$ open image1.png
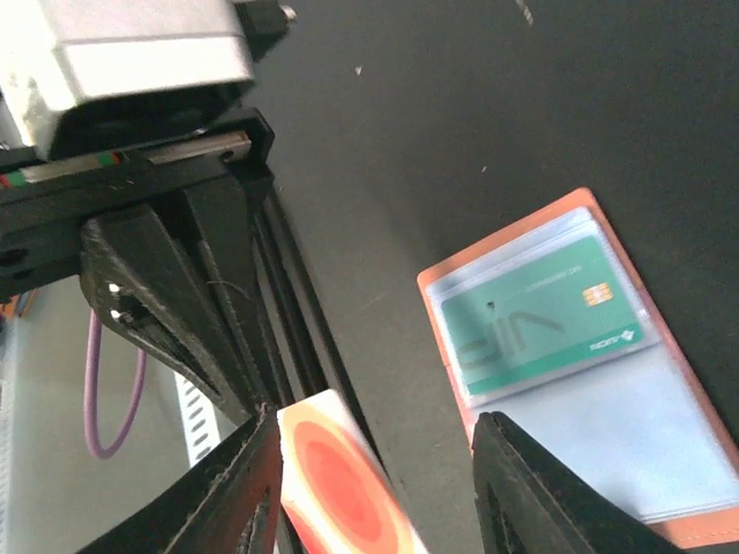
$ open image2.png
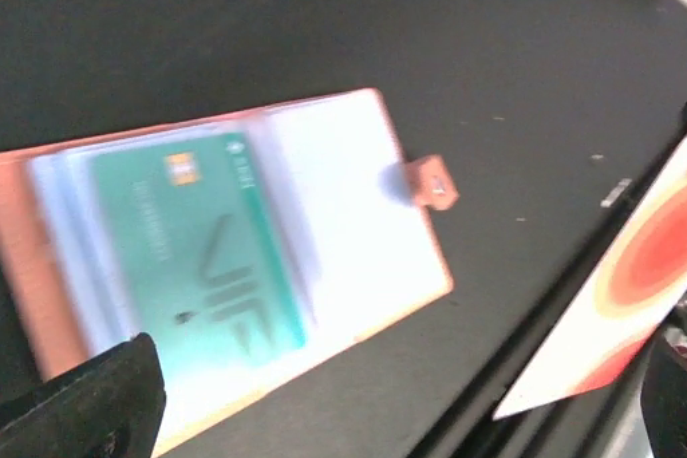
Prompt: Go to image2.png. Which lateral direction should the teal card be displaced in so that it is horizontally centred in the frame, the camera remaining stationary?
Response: right

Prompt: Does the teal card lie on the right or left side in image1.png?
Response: right

